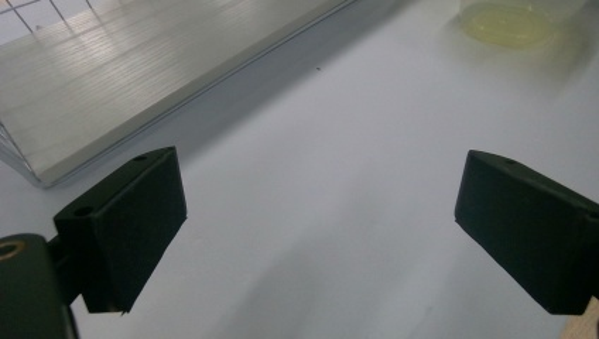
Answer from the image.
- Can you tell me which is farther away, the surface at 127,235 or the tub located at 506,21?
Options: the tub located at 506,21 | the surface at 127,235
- the tub located at 506,21
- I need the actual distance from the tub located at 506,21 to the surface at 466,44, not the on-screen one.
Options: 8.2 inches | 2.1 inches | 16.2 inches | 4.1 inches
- 2.1 inches
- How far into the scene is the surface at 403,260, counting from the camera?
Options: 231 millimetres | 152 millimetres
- 152 millimetres
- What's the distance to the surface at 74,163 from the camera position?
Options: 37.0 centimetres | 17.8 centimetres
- 17.8 centimetres
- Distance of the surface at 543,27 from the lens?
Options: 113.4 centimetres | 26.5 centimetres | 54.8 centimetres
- 26.5 centimetres
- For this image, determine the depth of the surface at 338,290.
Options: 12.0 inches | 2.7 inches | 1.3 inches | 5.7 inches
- 5.7 inches
